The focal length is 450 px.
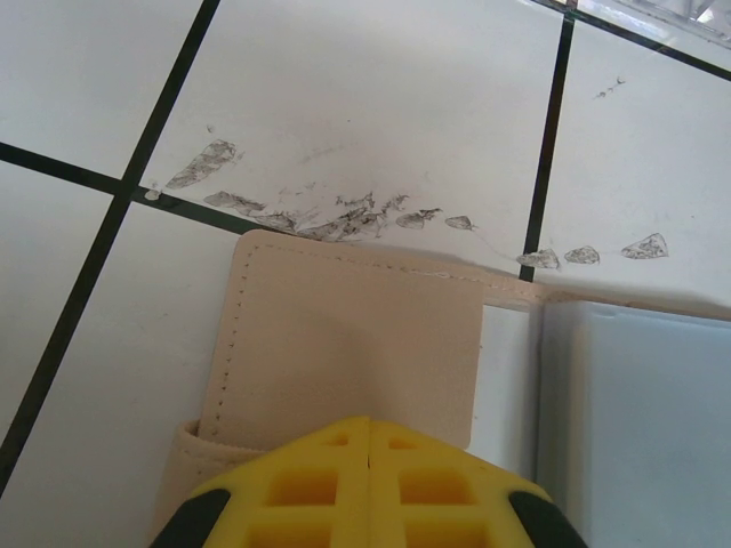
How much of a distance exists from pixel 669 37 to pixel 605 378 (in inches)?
4.70

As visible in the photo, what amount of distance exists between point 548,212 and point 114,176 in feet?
0.36

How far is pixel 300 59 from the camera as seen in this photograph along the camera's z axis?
0.12 m

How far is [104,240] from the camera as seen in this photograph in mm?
100

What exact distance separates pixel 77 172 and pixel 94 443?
0.195 ft

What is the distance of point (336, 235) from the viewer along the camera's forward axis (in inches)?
4.33

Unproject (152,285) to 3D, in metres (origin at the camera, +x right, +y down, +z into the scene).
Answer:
(-0.047, 0.002, 0.099)

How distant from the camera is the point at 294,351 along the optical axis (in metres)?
0.10

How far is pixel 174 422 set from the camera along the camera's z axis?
0.09 metres

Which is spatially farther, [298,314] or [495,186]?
[495,186]

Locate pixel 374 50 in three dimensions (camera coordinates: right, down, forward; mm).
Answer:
(3, -62, 124)

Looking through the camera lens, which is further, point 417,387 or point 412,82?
point 412,82

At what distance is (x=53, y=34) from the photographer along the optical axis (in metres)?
0.11

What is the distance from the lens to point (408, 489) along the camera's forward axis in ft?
0.23

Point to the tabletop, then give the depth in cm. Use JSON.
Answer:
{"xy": [343, 103], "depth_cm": 11.8}

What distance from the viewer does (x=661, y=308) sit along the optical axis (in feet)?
0.40

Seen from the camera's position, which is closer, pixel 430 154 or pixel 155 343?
pixel 155 343

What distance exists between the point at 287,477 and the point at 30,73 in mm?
108
